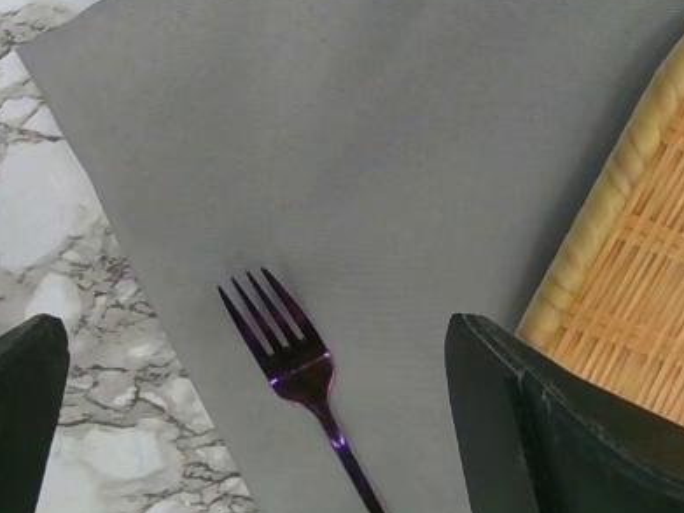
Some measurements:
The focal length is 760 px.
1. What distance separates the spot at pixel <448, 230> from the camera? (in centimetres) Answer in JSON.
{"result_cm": 25.7}
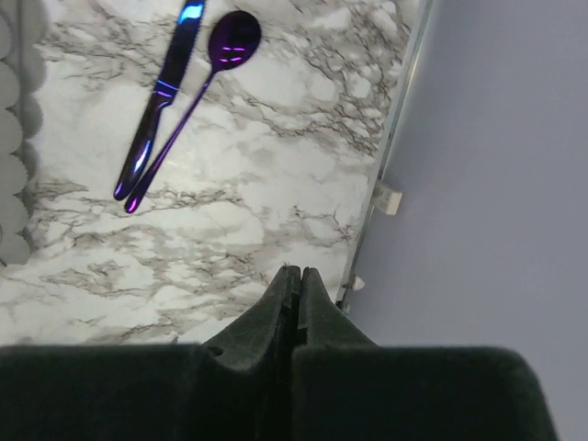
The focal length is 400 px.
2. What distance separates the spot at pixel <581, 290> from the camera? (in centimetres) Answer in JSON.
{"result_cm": 30.4}
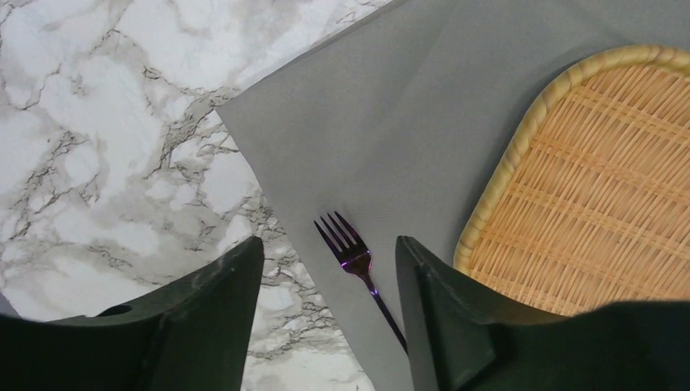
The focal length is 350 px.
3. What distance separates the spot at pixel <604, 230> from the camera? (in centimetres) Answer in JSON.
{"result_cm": 23.4}
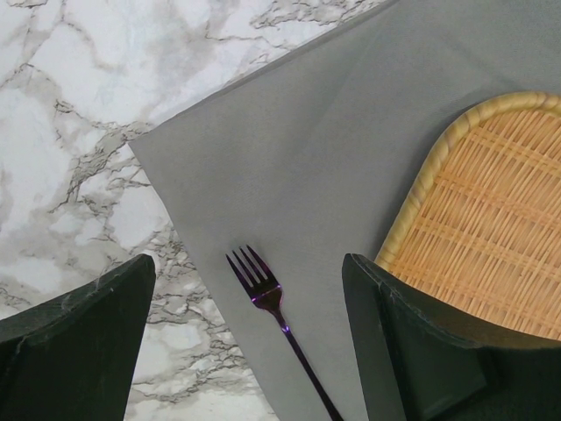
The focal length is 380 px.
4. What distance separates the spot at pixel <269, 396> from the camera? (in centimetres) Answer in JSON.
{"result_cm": 31.0}
